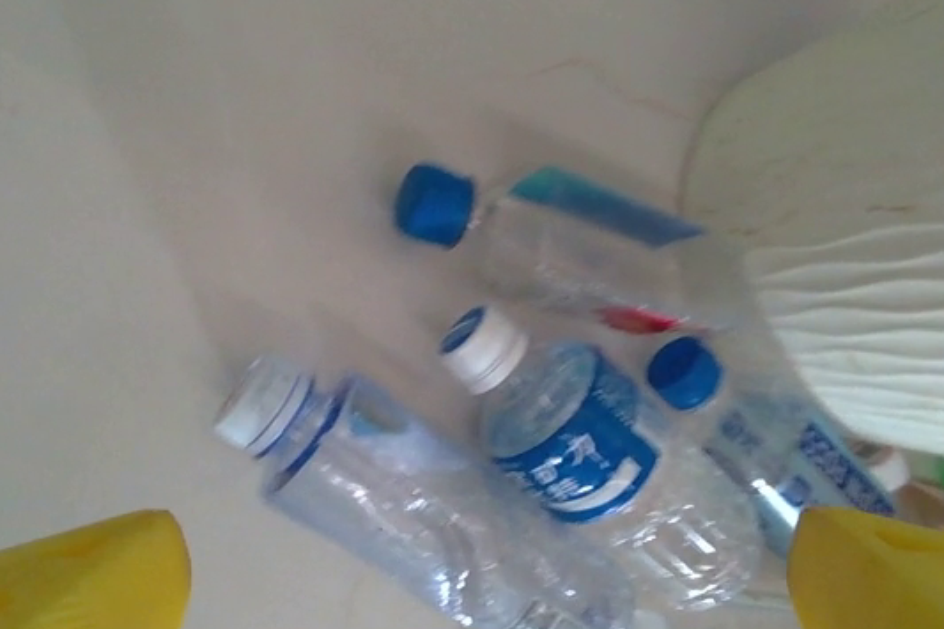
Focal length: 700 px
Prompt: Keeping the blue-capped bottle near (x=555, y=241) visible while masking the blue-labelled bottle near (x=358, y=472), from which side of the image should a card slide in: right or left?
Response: left

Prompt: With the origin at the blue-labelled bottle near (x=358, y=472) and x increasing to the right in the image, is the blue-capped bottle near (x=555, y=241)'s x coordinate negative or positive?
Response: positive

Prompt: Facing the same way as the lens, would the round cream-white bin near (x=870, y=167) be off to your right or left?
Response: right

